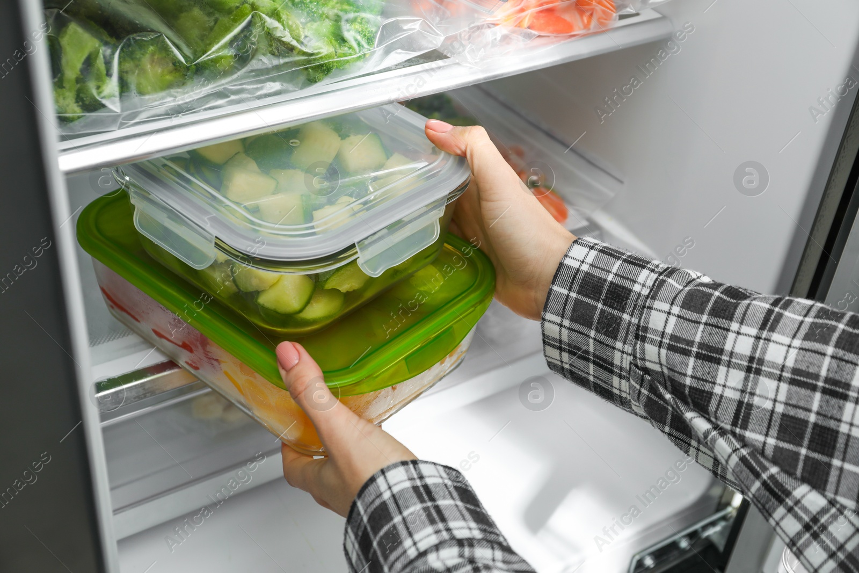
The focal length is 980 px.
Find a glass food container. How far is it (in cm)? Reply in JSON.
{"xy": [342, 349], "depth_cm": 52.5}
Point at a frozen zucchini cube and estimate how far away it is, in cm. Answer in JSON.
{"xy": [288, 294], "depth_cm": 49.0}
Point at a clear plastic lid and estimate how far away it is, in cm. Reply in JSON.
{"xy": [303, 194], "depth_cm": 49.3}
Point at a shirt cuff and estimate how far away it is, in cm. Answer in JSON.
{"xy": [597, 318], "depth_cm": 57.1}
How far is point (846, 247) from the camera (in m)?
0.611
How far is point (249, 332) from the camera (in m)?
0.506
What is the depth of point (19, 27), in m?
0.373
